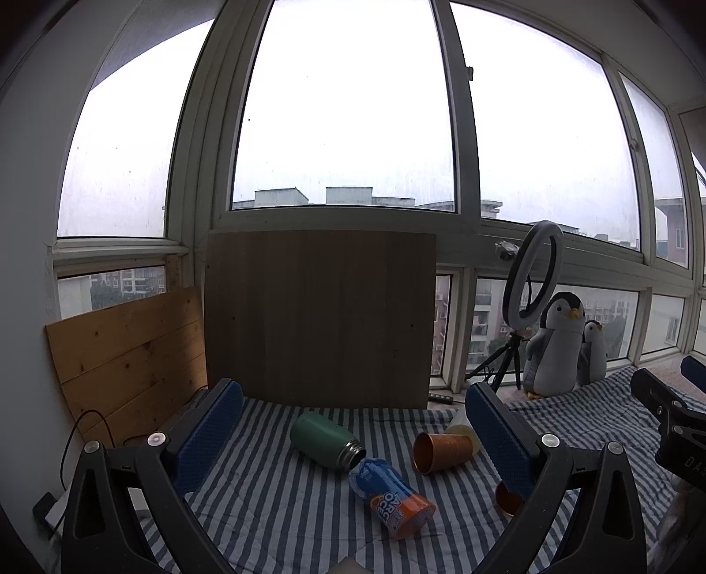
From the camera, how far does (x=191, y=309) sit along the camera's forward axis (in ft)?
2.017

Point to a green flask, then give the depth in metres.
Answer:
(327, 444), 0.385 metres

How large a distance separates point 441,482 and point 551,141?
3.178 ft

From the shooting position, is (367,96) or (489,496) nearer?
(489,496)

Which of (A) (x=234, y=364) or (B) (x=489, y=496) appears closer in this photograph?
(B) (x=489, y=496)

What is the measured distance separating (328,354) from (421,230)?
355 millimetres

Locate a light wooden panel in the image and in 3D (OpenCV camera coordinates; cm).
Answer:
[128,362], at (-42.9, 12.0, 37.6)

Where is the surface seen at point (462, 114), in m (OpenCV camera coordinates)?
(0.292, -0.495, 0.560)

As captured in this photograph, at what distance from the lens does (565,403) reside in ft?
1.658

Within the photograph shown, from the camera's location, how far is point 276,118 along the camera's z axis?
0.601 metres

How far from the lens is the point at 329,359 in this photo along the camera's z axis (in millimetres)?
592

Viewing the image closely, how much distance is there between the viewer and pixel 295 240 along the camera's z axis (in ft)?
1.934

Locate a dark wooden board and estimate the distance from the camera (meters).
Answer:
(320, 318), 0.592 meters

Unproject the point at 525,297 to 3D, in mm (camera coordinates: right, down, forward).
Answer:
(422, -5, 571)

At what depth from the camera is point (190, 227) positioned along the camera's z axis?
617 millimetres

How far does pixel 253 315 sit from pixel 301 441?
0.315 m

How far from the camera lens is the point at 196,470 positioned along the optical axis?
2.49 inches

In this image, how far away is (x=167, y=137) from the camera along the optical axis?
0.504 meters

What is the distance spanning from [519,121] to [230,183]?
870 millimetres
